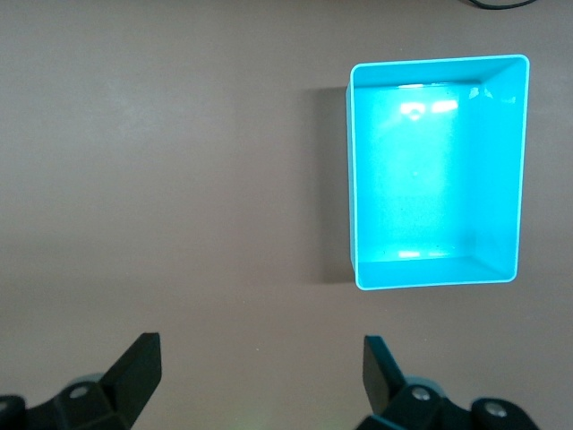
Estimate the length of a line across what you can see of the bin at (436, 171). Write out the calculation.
True size ≈ 32.1 cm
Edge pixels: (437, 59), (443, 284)
Apparent size = √((443 − 437)² + (284 − 59)²) = 225 px
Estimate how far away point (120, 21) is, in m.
0.550
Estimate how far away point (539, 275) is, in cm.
62.0
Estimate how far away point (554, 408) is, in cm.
66.6
